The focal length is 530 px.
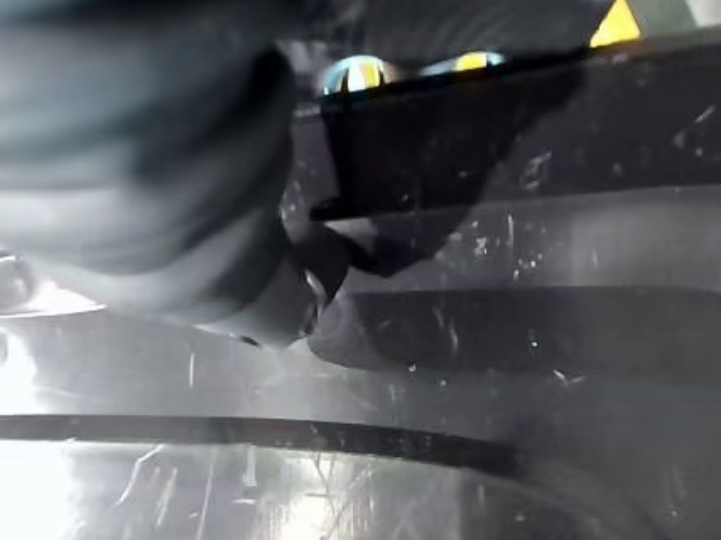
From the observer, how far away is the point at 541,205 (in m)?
0.123

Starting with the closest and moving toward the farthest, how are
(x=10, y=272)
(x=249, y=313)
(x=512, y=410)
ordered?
(x=249, y=313) < (x=512, y=410) < (x=10, y=272)

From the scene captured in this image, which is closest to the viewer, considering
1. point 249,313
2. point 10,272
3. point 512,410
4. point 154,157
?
point 154,157

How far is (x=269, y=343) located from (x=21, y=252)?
0.046m

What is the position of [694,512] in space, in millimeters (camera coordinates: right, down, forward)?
(64, 46, 97)

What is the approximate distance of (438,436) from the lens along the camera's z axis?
0.118m

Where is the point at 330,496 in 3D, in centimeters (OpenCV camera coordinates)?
(-0.7, 5.2, 12.0)

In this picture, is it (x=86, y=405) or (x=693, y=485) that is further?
(x=86, y=405)

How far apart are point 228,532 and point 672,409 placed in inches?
4.04

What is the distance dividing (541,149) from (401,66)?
0.037 meters

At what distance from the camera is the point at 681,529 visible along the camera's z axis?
9.7 centimetres

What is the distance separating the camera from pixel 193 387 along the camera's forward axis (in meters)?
0.142

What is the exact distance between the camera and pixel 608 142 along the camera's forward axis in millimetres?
105

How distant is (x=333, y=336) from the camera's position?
5.26 inches

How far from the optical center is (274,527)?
0.122m

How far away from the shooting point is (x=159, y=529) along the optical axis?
13.1cm

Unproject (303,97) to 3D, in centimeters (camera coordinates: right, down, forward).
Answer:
(-1.1, -3.3, 10.6)

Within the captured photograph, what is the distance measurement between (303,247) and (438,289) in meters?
0.035

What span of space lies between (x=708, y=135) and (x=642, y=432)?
0.059 m

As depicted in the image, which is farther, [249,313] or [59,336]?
[59,336]

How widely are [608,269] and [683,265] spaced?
1.4cm

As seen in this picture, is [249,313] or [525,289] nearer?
[249,313]

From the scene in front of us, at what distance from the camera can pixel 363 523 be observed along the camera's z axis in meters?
0.116
